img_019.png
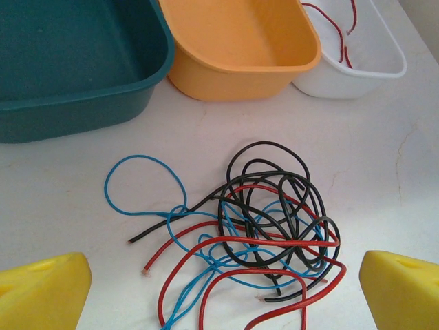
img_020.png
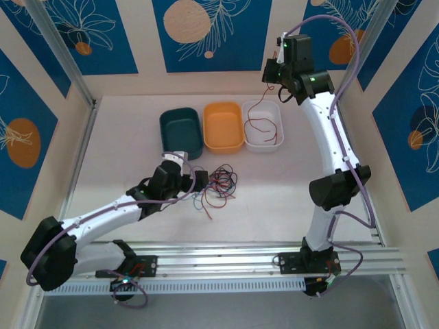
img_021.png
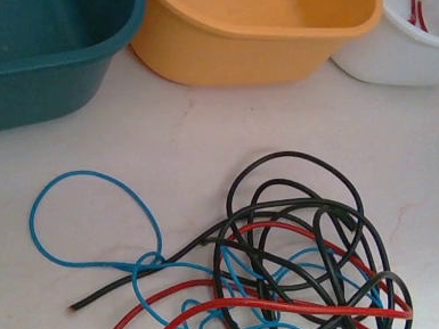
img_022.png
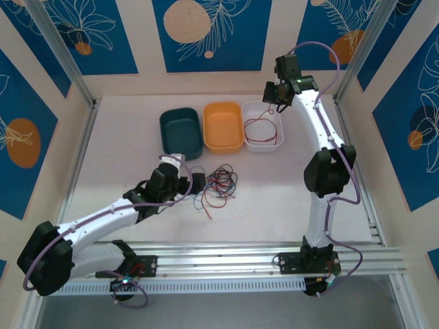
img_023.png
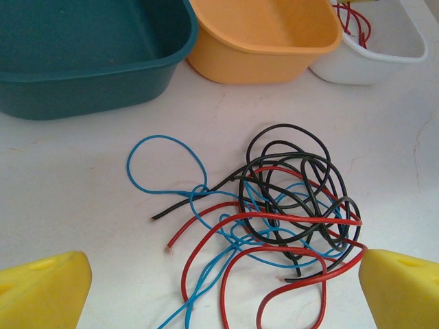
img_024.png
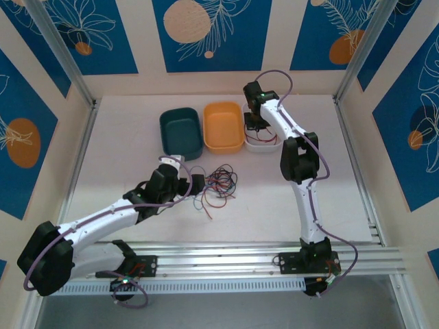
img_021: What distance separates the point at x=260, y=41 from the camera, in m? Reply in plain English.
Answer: Measured from the camera, the point at x=260, y=41 is 0.248 metres away.
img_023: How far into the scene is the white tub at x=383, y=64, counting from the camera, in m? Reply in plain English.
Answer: The white tub at x=383, y=64 has a depth from the camera of 0.308 metres.
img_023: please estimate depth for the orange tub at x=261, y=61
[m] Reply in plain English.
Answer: Seen from the camera, the orange tub at x=261, y=61 lies at a depth of 0.241 metres.
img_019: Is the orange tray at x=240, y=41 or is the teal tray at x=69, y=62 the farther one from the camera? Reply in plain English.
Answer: Measured from the camera, the farther of the orange tray at x=240, y=41 and the teal tray at x=69, y=62 is the orange tray.
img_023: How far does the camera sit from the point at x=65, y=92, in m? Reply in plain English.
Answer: In camera coordinates, the point at x=65, y=92 has a depth of 0.166 metres.
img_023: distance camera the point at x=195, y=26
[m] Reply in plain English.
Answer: The camera depth at the point at x=195, y=26 is 0.203 metres.
